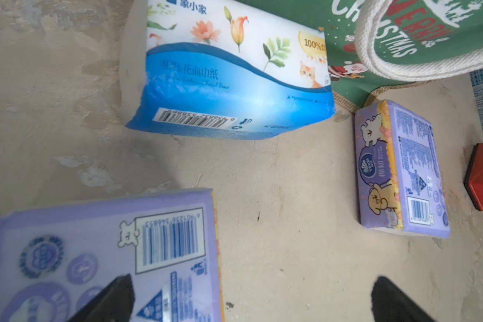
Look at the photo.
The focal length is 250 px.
Gripper direction (vertical, image) to get away from the white cartoon-print tissue pack at column 223, row 69: down.
Looking at the white cartoon-print tissue pack at column 223, row 69, you'd find the gripper off to the right in this shot.
